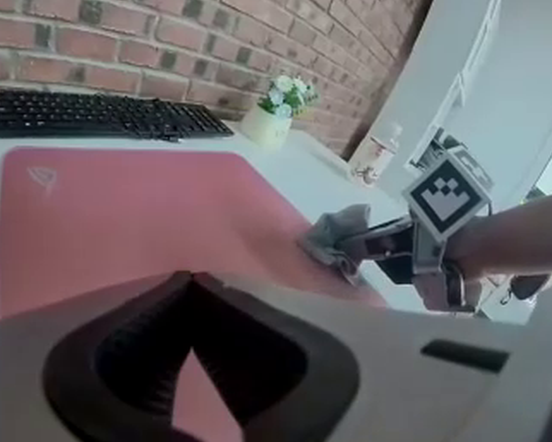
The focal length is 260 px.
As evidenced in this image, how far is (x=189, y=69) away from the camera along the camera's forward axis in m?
0.464

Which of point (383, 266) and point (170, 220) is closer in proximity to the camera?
point (170, 220)

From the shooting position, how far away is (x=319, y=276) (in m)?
0.343

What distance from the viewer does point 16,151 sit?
0.627ft

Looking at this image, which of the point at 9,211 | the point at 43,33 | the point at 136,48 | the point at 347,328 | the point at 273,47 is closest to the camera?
the point at 347,328

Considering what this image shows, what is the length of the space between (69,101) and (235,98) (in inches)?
17.12

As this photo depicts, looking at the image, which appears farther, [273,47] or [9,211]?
[273,47]

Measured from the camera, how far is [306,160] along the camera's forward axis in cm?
66.4

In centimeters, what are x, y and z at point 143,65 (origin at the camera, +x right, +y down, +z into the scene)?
(-24.3, -29.4, 38.4)

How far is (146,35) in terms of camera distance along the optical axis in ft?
1.129

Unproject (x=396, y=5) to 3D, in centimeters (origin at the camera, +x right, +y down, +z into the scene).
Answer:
(58.2, -83.1, 86.1)

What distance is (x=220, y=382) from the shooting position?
10.4cm

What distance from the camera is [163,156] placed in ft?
1.156

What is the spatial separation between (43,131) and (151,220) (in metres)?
0.193

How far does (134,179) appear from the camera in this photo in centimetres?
28.4

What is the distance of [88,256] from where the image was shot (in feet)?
0.613

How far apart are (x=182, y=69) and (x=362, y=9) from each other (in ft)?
2.330

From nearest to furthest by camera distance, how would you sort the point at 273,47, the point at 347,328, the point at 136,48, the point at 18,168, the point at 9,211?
the point at 347,328
the point at 9,211
the point at 18,168
the point at 136,48
the point at 273,47

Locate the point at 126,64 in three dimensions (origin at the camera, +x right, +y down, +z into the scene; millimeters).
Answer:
(-267, -286, 358)

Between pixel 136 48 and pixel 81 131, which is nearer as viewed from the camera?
pixel 81 131

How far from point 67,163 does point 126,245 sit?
0.138 meters

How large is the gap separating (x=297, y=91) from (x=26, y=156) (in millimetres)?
507

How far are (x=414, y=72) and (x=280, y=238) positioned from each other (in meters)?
1.226
